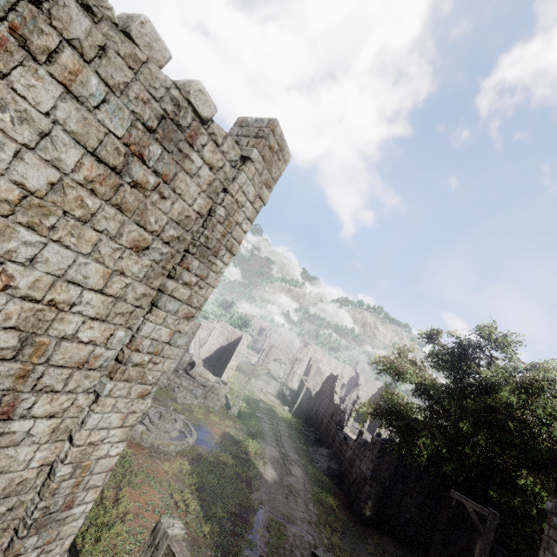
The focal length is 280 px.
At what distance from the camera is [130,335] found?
587 cm

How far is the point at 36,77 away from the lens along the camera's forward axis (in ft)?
11.5

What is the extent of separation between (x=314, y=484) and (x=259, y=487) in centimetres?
565

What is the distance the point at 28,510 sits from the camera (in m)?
5.13

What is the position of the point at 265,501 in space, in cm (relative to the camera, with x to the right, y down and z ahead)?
(-67, 1112, 1387)

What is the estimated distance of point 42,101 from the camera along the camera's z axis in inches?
143

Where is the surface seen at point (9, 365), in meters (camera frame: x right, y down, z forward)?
(-4.15, 1.35, 4.29)

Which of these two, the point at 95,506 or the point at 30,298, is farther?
the point at 95,506

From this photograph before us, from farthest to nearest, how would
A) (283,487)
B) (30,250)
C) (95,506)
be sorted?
(283,487) > (95,506) > (30,250)

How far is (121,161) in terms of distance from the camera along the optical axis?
15.2 feet

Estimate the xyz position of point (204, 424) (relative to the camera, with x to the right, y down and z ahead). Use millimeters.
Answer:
(-5054, 10019, 19141)

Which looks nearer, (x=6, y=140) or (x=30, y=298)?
(x=6, y=140)

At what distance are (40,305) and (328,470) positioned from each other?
2400cm

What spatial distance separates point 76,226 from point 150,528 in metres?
10.6

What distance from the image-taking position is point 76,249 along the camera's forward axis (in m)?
4.53

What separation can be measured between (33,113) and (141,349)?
4.32 metres

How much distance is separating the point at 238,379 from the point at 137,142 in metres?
37.4

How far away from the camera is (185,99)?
5152 mm

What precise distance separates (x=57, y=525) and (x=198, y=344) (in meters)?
33.0

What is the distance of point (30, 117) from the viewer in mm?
3592

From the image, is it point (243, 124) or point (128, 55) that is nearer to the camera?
point (128, 55)

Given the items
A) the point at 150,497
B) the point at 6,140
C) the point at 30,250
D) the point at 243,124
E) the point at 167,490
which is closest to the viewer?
the point at 6,140

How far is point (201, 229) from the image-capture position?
6324 millimetres
